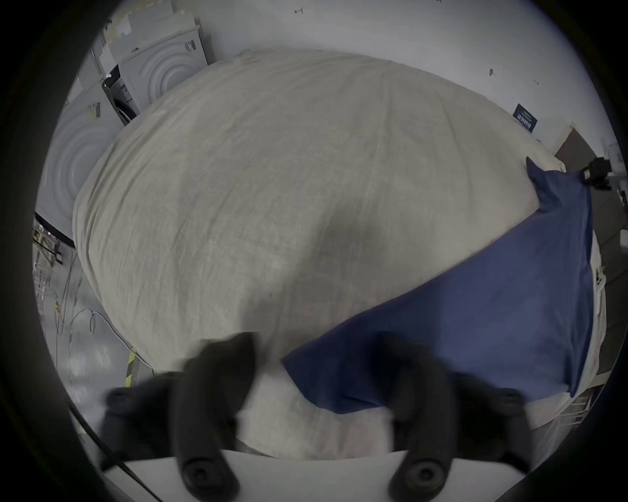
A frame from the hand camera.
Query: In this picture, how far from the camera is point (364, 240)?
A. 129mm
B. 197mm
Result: A
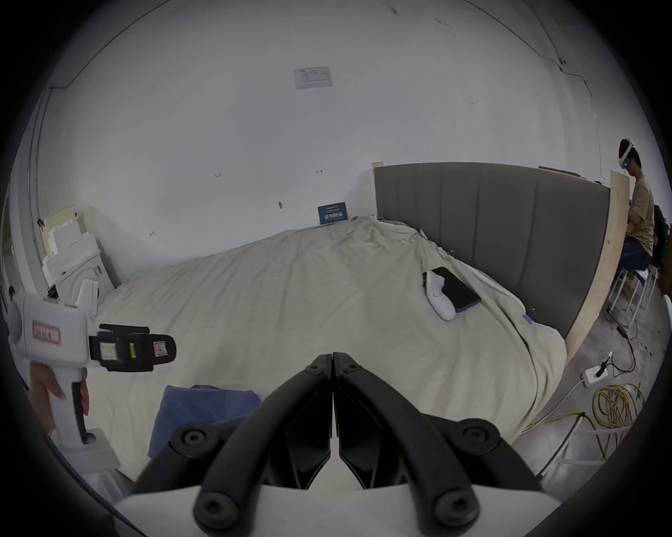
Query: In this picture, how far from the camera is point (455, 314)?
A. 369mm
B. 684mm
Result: A
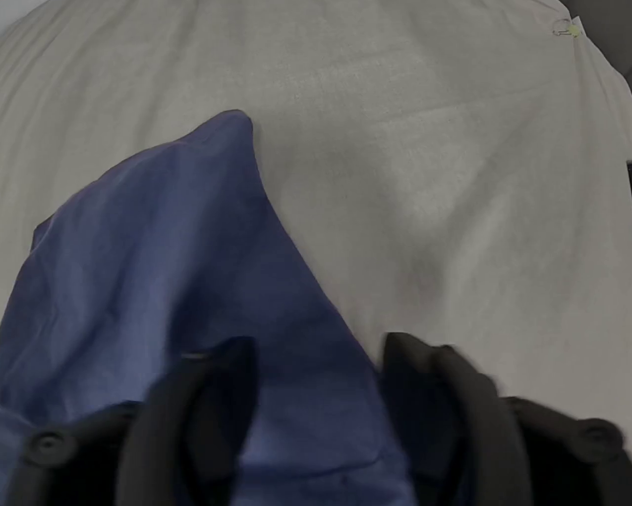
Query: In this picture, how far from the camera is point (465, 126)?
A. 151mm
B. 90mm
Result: A
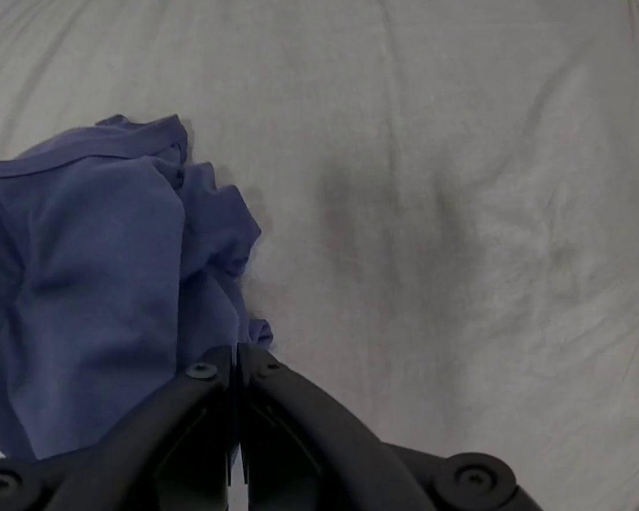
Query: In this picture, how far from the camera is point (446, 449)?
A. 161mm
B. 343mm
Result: A
